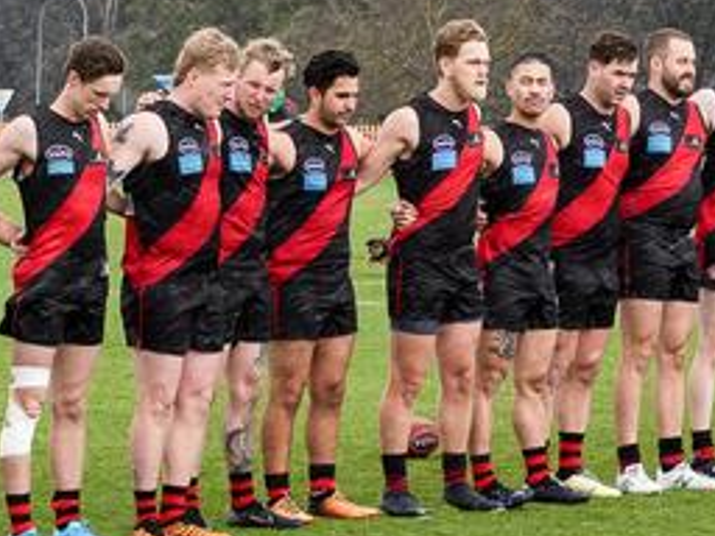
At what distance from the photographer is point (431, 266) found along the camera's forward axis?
37.1 feet

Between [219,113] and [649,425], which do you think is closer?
[219,113]

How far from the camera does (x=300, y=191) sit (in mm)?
11041

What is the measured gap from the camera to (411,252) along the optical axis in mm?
11306

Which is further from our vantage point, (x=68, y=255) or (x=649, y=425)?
(x=649, y=425)

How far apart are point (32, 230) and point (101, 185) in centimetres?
32

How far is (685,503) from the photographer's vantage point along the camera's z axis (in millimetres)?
11749

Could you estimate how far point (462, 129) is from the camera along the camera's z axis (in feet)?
37.1

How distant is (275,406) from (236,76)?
1473 mm

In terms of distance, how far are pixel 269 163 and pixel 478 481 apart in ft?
5.99

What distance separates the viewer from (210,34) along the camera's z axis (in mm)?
10559

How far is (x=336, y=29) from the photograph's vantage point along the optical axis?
74294mm

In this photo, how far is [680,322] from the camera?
1211cm

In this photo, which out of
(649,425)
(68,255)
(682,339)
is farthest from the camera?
(649,425)

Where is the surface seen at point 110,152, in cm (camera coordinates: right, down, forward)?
(-95, -44, 1035)

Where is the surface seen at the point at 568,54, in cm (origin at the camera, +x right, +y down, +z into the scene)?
(594, -602, 7625)

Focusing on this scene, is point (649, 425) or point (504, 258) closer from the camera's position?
point (504, 258)

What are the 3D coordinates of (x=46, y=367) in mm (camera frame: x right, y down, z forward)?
(-1184, 377, 10267)

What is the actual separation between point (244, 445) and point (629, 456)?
75.8 inches

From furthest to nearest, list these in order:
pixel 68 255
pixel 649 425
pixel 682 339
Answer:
pixel 649 425 > pixel 682 339 > pixel 68 255

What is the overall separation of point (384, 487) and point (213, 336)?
1.94 m

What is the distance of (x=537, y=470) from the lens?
11841mm

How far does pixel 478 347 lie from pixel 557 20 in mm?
66114
